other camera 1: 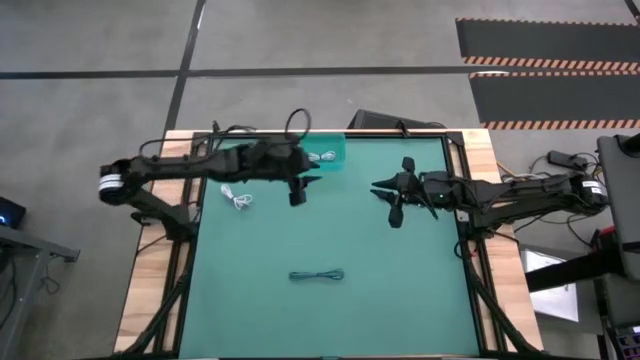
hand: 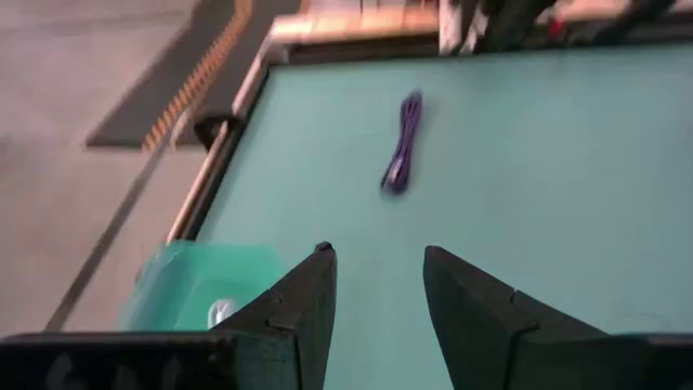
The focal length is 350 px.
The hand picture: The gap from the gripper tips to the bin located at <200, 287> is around 32.2 cm.
